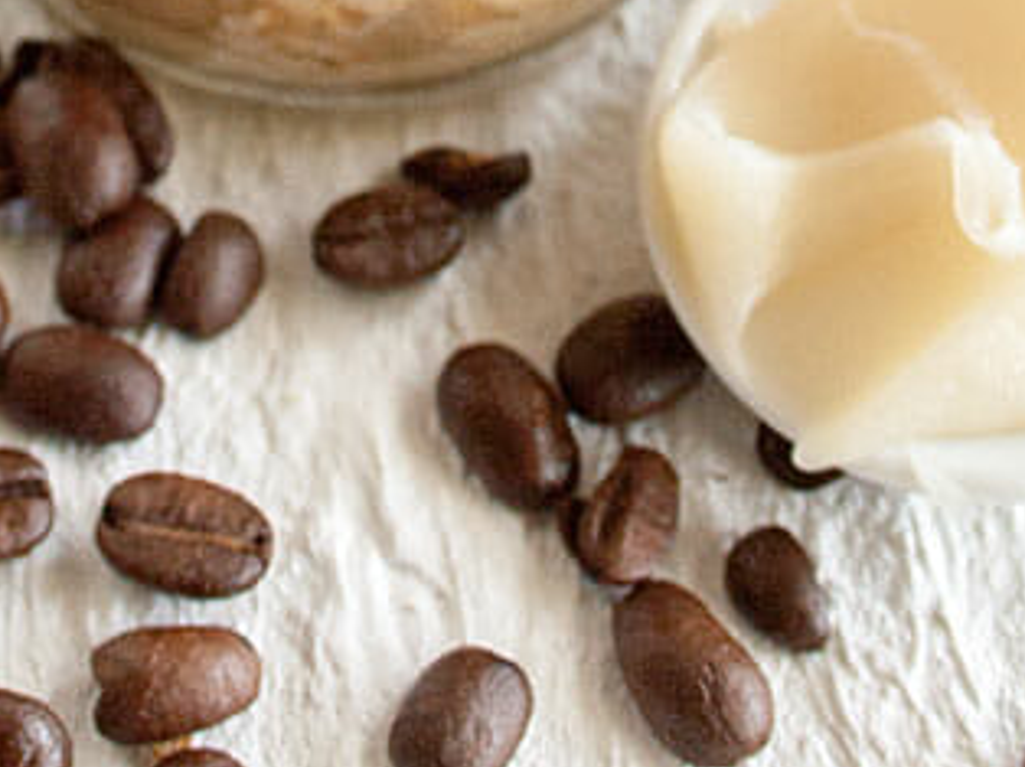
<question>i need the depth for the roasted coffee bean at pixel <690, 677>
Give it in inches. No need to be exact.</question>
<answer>12 inches</answer>
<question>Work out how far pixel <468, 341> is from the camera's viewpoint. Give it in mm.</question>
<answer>341 millimetres</answer>
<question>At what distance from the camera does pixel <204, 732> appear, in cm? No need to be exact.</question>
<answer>32 centimetres</answer>
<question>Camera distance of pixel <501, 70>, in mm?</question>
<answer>357 millimetres</answer>
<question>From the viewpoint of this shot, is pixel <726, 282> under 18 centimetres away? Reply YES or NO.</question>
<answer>NO</answer>
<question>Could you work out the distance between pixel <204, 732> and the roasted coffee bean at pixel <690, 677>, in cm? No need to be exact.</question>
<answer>3 centimetres</answer>
